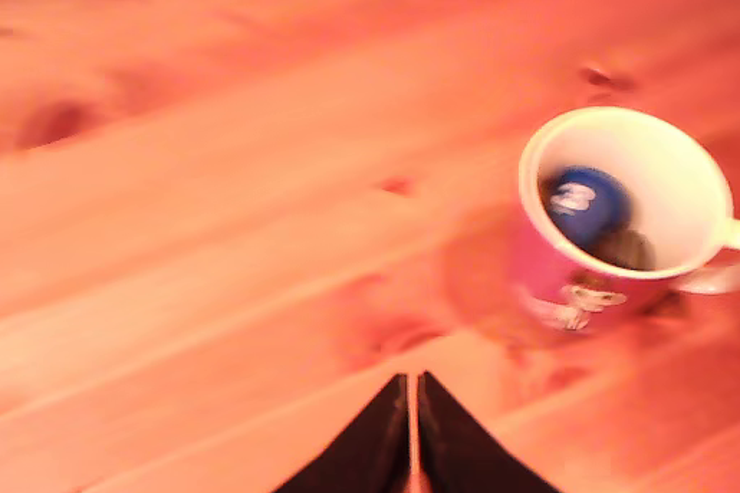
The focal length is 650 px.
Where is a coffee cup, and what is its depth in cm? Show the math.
Location: (684, 194)
Endpoints: (520, 239), (725, 180)
Size in the image = sqrt((725 - 520)**2 + (239 - 180)**2) = 213 px
Real size ~ 8.6 cm
Depth = focal length * real size / size in the image = 650 * 8.6 / 213 = 26.2 cm
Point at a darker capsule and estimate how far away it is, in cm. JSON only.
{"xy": [625, 245], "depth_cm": 30.1}
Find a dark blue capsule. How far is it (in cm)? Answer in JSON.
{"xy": [586, 201], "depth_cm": 29.5}
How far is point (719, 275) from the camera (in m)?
0.299
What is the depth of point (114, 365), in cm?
30.8
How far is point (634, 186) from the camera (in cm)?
30.3
